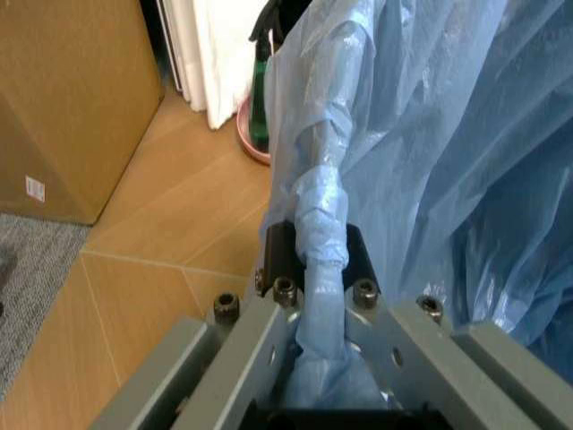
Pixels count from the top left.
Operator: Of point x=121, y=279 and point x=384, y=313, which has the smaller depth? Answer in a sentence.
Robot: When point x=121, y=279 and point x=384, y=313 are compared by distance to the camera, the closer is point x=384, y=313.
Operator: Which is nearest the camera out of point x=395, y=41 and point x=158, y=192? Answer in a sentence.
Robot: Weighing point x=395, y=41 against point x=158, y=192 for camera distance, the nearer is point x=395, y=41.
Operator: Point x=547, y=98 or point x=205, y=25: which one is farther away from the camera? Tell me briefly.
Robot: For point x=547, y=98 versus point x=205, y=25, the deeper object is point x=205, y=25.
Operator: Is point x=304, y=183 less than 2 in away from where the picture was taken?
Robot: no
